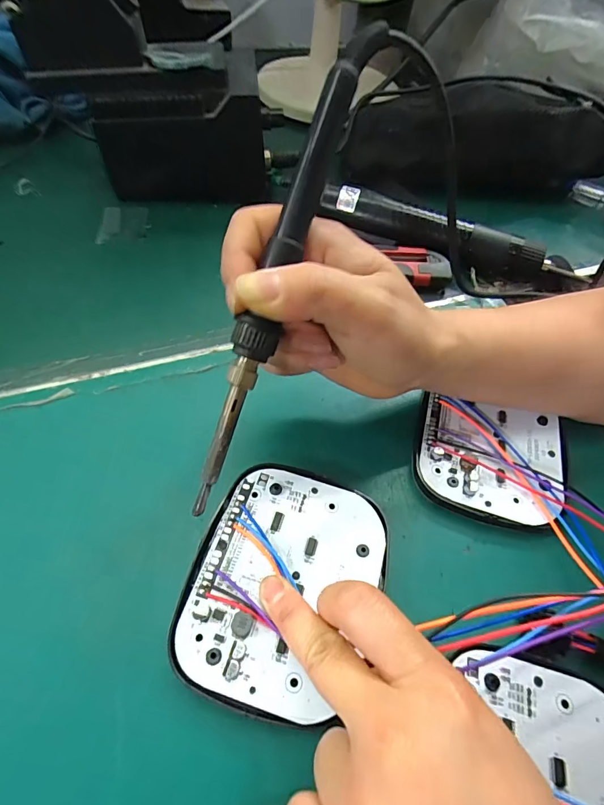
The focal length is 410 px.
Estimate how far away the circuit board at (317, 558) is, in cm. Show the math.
Edges: (322, 479), (235, 709)
Actual size across the view ≈ 11.8 cm
Size in pixels = √((322 - 235)² + (709 - 479)²) = 246 px
Depth = focal length · actual size / size in pixels = 410 · 11.8 / 246 = 19.7 cm
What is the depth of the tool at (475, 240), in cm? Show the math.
Edges: (319, 202), (566, 281)
Actual size across the view ≈ 22.0 cm
Size in pixels = √((566 - 319)² + (281 - 202)²) = 259 px
Depth = focal length · actual size / size in pixels = 410 · 22.0 / 259 = 34.8 cm
